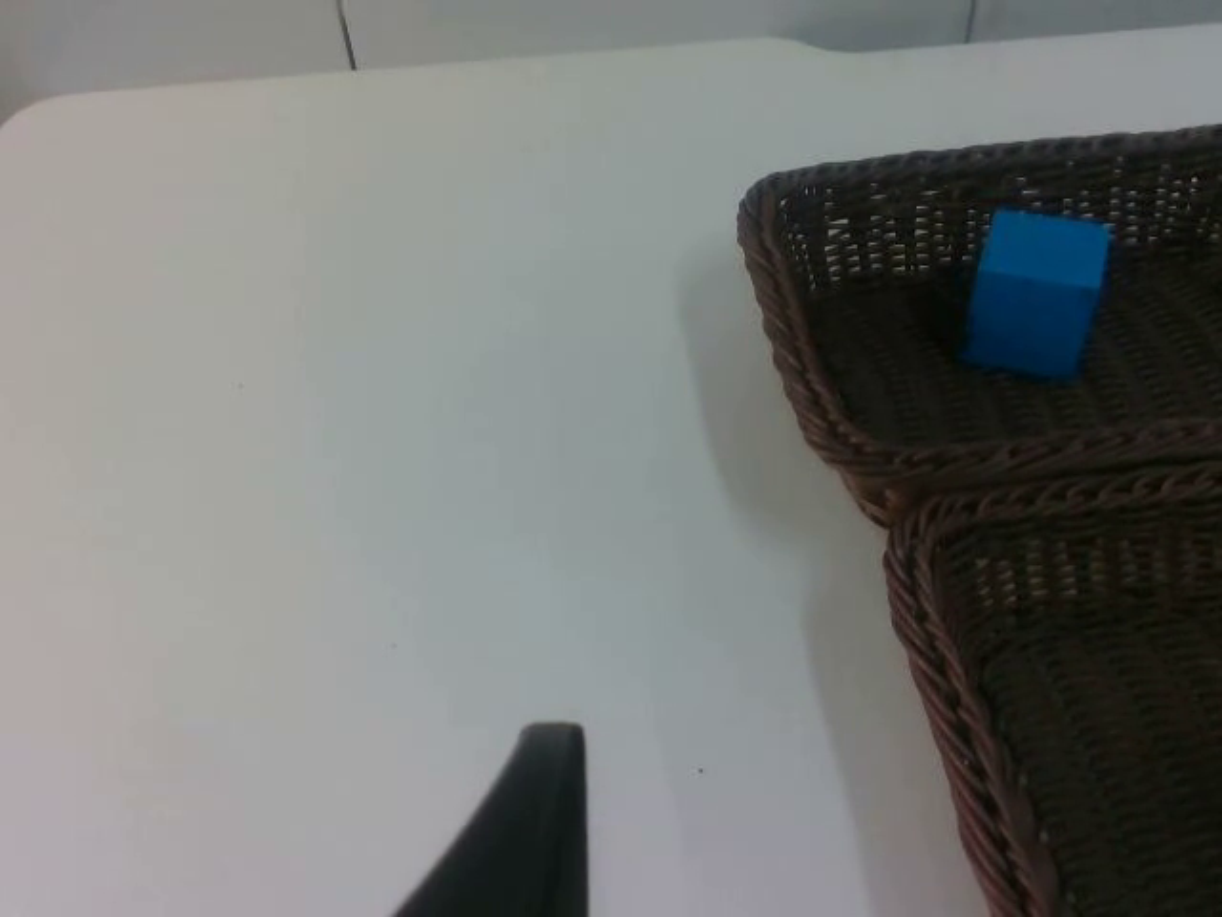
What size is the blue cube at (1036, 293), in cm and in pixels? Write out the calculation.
Real size ≈ 6.8 cm
Endpoints: (1023, 372), (1050, 216)
Size in pixels = √((1050 - 1023)² + (372 - 216)²) = 158 px
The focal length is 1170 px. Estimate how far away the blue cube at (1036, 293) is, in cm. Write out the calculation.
Depth = focal length × real size / size in pixels = 1170 × 6.8 / 158 = 50.4 cm
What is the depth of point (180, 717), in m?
0.446
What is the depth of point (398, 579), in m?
0.484
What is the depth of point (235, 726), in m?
0.442
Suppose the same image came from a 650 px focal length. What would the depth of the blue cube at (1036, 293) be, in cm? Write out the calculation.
Depth = focal length × real size / size in pixels = 650 × 6.8 / 158 = 28.0 cm
